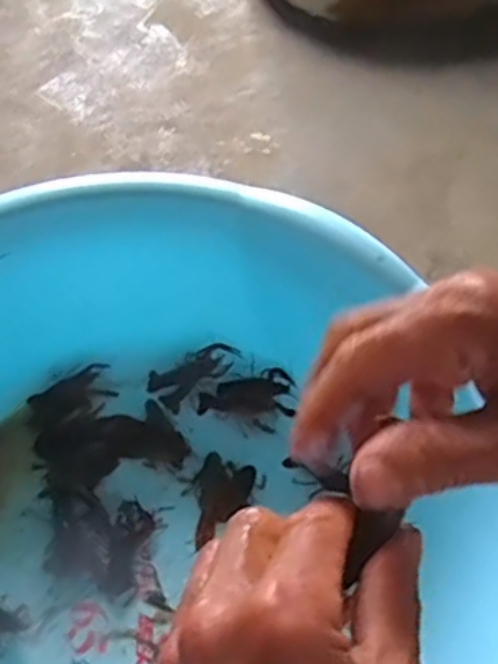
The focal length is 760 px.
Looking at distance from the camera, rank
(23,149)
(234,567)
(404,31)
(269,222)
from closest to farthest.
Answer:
1. (234,567)
2. (269,222)
3. (23,149)
4. (404,31)

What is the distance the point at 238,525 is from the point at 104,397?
0.491 m

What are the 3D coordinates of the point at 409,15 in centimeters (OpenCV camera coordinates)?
(20.9, -41.5, 98.8)

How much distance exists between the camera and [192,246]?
0.662 meters

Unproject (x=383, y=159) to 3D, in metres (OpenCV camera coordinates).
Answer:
(0.159, -0.205, 0.906)

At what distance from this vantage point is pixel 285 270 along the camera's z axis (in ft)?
2.109

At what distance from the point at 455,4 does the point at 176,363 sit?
0.618m

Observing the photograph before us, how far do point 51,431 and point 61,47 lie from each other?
0.546 m

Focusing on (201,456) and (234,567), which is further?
(201,456)

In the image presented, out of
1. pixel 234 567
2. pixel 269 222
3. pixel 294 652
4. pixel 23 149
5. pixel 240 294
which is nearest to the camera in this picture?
pixel 294 652

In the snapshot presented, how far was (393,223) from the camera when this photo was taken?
2.857 feet

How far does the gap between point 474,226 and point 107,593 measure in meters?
0.549

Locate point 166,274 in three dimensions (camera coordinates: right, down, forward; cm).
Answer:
(-7.6, -5.4, 69.5)

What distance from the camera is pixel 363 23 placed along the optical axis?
0.990 m

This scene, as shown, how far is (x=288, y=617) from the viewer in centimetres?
22.3

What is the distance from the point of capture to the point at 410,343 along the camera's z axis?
25.5 cm

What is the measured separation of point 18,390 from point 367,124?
0.527 metres

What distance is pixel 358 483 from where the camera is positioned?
0.253m

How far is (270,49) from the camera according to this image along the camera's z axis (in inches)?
38.71

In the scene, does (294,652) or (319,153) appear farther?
(319,153)

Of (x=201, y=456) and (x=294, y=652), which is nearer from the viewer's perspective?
(x=294, y=652)

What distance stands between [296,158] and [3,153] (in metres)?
0.354

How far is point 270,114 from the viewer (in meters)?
0.943
